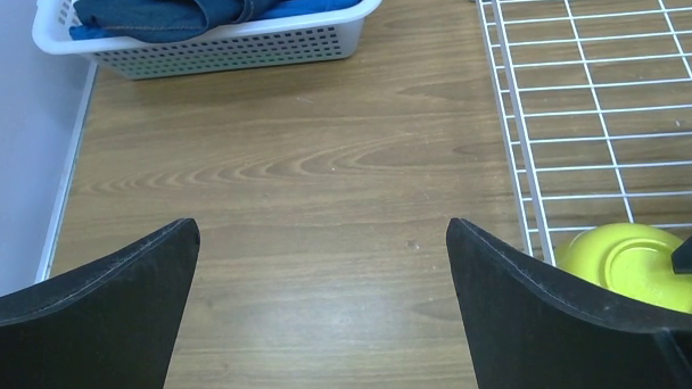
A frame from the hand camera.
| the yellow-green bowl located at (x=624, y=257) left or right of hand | Right. |
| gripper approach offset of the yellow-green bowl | 6.0 centimetres. |
